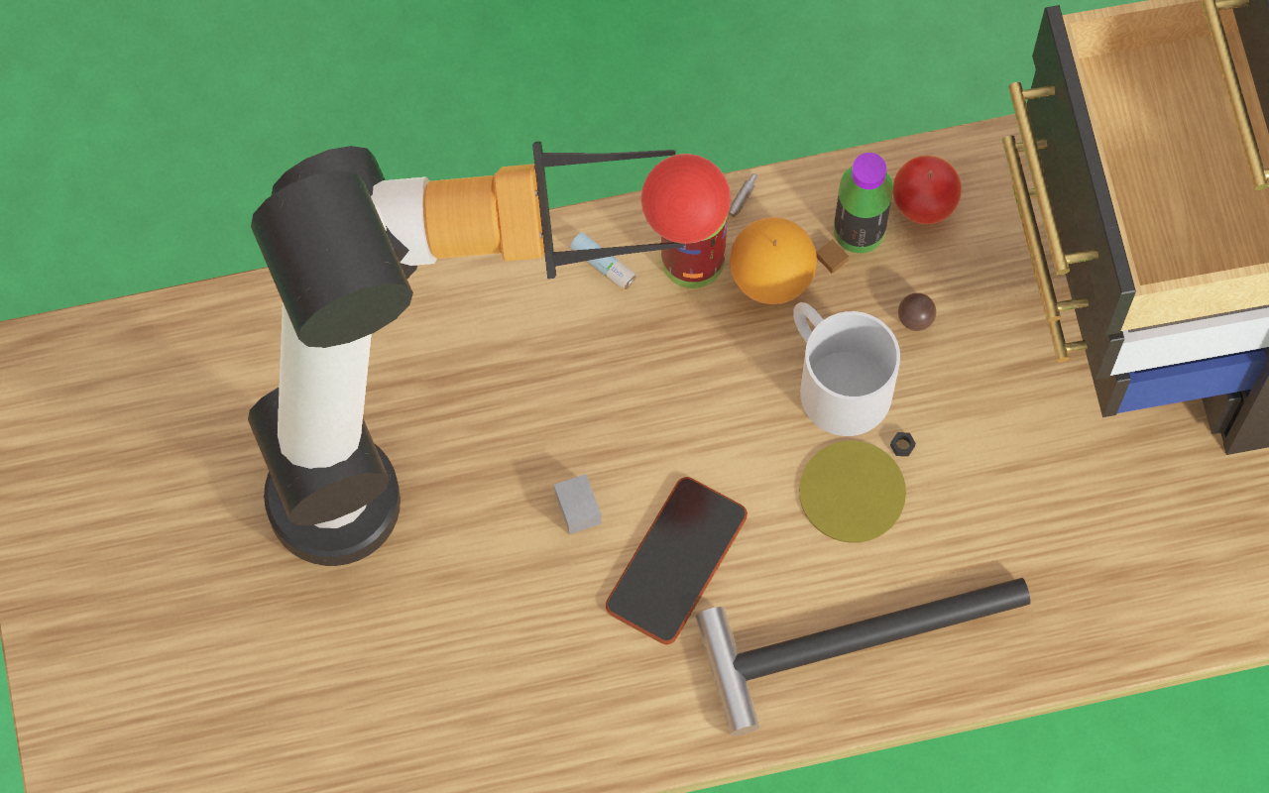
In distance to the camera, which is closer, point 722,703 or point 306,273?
point 306,273

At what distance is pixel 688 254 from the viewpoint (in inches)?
108.39

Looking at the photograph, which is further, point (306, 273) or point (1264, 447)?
point (1264, 447)

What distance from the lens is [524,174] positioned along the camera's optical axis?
244.0 cm

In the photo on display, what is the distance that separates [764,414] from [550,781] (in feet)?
1.268

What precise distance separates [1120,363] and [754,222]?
1.325ft

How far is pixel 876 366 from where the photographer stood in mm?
2795

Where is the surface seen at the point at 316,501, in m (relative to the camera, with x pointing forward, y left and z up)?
(2.583, 0.266, -0.087)

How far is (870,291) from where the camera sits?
2.825 metres

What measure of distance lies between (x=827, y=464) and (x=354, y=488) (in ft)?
1.448

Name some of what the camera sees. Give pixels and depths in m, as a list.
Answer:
- coaster (853, 492): 2.753 m
- hammer (834, 642): 2.683 m

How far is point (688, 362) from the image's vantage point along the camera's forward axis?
2.801 m

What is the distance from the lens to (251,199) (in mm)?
3693

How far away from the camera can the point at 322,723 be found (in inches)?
105.70

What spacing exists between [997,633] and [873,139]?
1133 millimetres

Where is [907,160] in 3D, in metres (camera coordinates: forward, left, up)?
(2.871, -0.254, 0.220)

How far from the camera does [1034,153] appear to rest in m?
2.466
